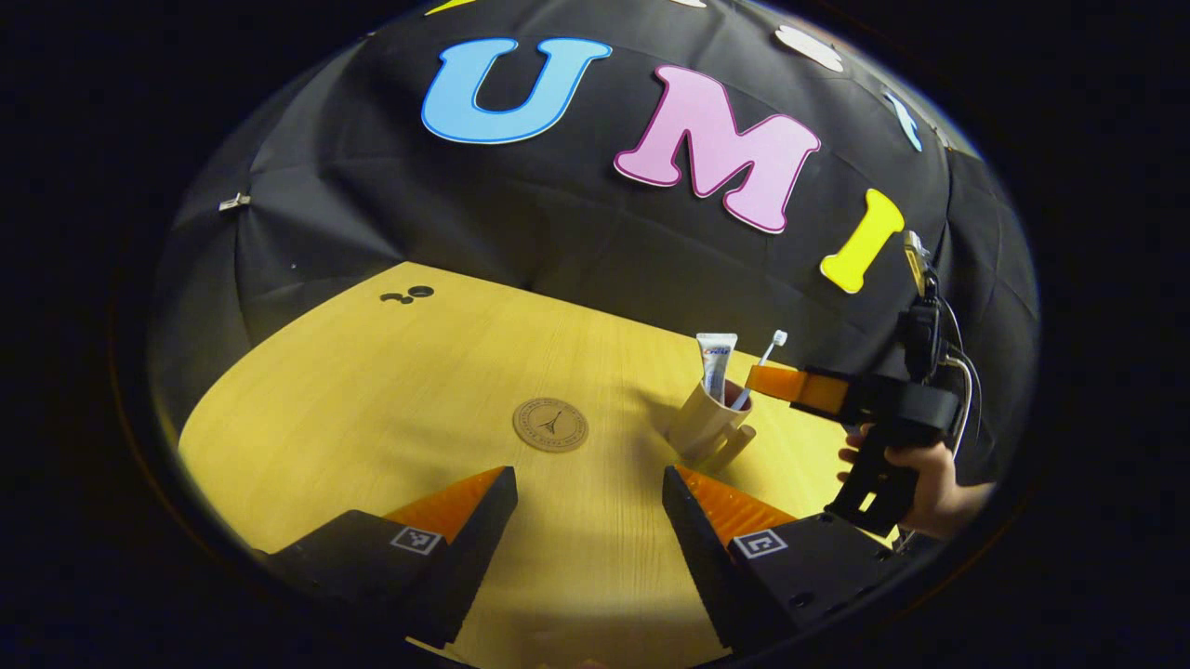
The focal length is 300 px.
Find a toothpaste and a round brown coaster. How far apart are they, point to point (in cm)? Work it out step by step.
Toothpaste: at (718, 360), depth ≈ 31.7 cm
Round brown coaster: at (549, 424), depth ≈ 32.7 cm
Gap across the image ≈ 20.9 cm
Depth gap = 32.7 − 31.7 = 1.0 cm
Distance = √(gap across the image² + depth gap²) = √(20.9² + 1.0²) = 20.9 cm
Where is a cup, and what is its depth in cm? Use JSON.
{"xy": [707, 422], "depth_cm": 30.7}
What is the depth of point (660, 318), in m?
0.628
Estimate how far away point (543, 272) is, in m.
0.582
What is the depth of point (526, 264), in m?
0.571
